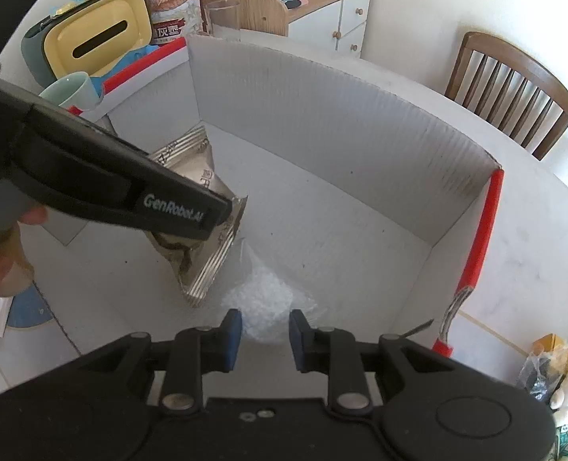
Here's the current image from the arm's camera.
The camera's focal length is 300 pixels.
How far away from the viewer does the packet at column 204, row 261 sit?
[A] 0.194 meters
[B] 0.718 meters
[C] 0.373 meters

[A]

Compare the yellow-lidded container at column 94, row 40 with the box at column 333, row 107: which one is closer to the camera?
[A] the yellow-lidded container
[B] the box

[B]

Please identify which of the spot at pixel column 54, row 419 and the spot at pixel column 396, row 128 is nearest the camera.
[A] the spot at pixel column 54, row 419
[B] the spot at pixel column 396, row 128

[A]

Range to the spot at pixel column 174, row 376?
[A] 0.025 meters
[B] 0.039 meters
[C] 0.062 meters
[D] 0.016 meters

[C]

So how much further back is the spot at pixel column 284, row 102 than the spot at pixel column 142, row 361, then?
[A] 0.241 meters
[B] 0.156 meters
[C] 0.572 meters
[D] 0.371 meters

[B]

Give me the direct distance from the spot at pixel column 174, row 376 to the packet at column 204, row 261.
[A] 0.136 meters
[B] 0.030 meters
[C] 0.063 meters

[A]

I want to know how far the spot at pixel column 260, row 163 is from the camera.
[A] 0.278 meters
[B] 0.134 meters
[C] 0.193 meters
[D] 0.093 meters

[A]

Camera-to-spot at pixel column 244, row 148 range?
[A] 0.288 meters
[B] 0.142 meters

[A]

